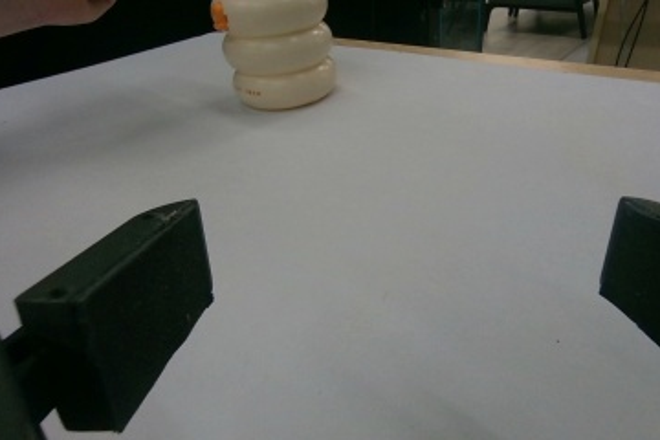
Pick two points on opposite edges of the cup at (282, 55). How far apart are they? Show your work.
True size ≈ 9.5 cm
Opposite edges: (224, 55), (330, 55)
Apparent size = 330 - 224 = 106 px
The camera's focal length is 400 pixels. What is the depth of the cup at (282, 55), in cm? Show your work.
Distance = focal length · true size / apparent size = 400 · 9.5 / 106 = 35.8 cm
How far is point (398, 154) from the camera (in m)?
0.29
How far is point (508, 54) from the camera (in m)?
2.85
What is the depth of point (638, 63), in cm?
132.0
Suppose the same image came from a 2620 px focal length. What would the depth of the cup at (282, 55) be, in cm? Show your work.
Distance = focal length · true size / apparent size = 2620 · 9.5 / 106 = 234.8 cm
